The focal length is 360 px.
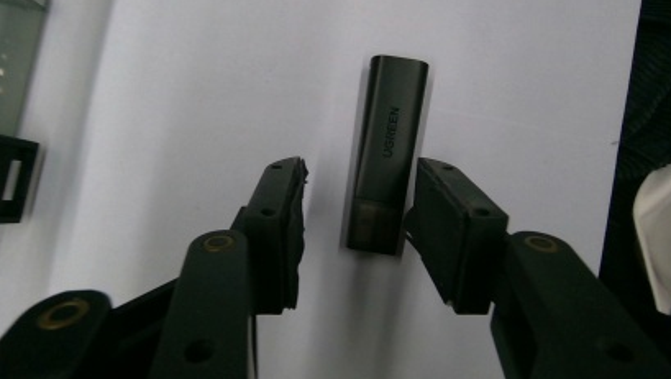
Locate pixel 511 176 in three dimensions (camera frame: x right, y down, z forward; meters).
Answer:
(0.059, -0.004, 0.119)

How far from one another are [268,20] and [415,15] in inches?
1.98

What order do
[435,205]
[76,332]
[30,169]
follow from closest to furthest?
[76,332]
[435,205]
[30,169]

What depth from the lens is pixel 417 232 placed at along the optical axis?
0.107 metres

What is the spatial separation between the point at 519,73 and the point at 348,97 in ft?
0.192

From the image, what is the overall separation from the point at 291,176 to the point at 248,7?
0.226ft

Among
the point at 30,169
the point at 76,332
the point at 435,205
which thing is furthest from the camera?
the point at 30,169

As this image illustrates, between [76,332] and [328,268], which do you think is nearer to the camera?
[76,332]

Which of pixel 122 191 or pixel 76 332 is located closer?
pixel 76 332

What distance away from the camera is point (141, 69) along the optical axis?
0.120m

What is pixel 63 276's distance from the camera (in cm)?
11.9

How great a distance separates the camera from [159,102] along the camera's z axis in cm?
12.0

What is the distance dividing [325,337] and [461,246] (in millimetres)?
65

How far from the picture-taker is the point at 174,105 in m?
0.120

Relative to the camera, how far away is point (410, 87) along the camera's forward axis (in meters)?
0.111

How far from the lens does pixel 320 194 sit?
0.119 meters

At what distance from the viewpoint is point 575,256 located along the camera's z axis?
0.215 feet

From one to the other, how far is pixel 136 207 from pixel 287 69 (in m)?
0.069

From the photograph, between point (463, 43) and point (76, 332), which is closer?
point (76, 332)

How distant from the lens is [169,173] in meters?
0.120

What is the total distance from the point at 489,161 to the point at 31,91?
0.516 ft

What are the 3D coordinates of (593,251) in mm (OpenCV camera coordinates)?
(87, 21, 119)

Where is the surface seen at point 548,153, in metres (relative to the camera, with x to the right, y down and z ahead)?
(0.072, -0.012, 0.120)
